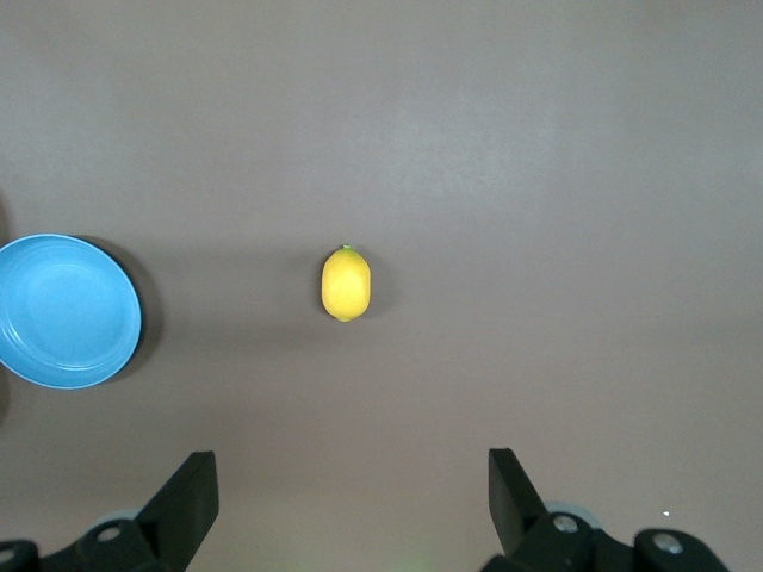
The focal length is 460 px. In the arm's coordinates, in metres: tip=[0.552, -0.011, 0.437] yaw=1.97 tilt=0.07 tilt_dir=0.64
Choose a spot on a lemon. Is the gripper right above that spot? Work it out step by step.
Lemon: pixel (346, 288)
Spot straight below the gripper: (366, 280)
Offset right in the image ≈ -0.024 m
Offset up in the image ≈ -0.010 m
Image right, in the arm's axes = (cos(yaw), sin(yaw)) = (cos(1.97), sin(1.97)) = (-0.389, 0.921)
Image up, in the arm's axes = (-sin(yaw), cos(yaw)) = (-0.921, -0.389)
Move = offset right · image right + offset up · image up = -0.024 · (-0.389, 0.921) + (-0.010) · (-0.921, -0.389) = (0.019, -0.018) m
New position = tip + move = (0.552, -0.011) + (0.019, -0.018) = (0.571, -0.029) m
Distance to move = √(0.019² + (-0.018)²) = 0.026 m
Lined up (within 0.02 m)? 0.026 ≥ 0.02, so no
